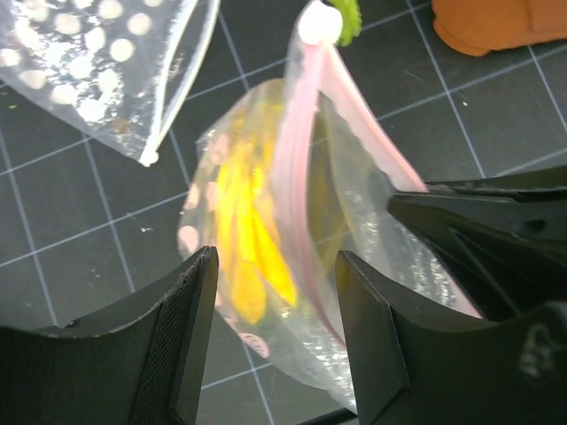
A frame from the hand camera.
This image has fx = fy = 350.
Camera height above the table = 39.7 centimetres
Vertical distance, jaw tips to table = 24.8 centimetres
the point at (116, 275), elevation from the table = 0.0 centimetres
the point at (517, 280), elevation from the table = 25.4 centimetres
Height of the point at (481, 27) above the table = 6.2 centimetres
